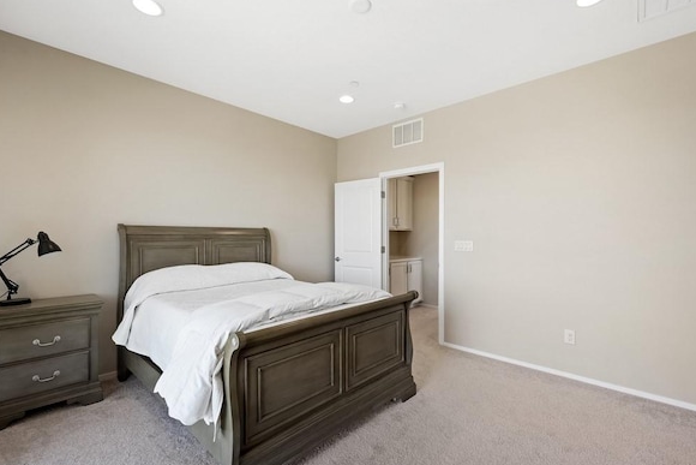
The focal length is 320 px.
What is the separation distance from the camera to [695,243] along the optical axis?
2.25 metres

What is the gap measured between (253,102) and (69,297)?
250cm

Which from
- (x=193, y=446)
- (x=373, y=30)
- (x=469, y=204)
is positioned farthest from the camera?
(x=469, y=204)

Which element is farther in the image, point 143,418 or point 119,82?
point 119,82

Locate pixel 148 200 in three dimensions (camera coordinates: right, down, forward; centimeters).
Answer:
(-186, -30, 311)

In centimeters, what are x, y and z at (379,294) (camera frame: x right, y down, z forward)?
(25, 48, 248)

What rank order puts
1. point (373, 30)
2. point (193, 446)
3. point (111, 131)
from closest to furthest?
point (193, 446), point (373, 30), point (111, 131)

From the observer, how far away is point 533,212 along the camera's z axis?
9.96ft

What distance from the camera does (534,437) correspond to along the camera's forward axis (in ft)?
6.39

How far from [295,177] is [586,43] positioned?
3.24 m

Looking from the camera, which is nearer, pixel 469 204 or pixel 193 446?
pixel 193 446

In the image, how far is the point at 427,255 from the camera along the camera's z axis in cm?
577

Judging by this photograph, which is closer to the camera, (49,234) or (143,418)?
(143,418)

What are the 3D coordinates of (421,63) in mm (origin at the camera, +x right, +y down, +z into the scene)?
(634, -1438, 2775)

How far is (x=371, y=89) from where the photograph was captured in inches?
129

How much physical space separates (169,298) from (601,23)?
12.0 feet

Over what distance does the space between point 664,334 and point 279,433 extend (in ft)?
9.36

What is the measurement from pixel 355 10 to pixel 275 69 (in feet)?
3.44

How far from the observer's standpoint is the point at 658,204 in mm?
2398

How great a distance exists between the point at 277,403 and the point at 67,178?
252 cm

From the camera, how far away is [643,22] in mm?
2195

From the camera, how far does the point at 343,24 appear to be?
7.53 feet

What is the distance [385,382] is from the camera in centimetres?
228
